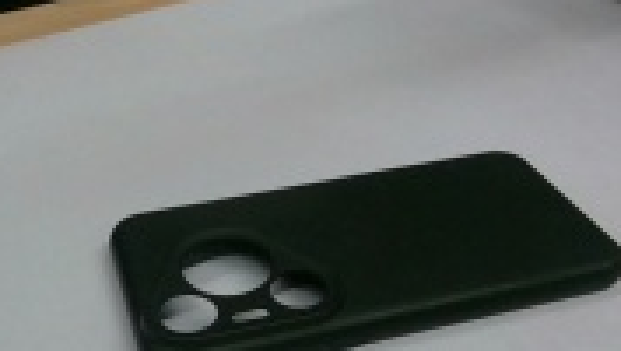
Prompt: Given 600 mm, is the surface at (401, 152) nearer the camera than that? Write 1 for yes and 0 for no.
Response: 1

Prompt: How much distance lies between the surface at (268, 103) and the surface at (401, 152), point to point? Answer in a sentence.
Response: A straight line from the surface at (268, 103) to the surface at (401, 152) would be 70 mm long.

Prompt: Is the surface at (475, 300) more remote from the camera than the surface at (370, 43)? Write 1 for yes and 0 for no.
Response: 0

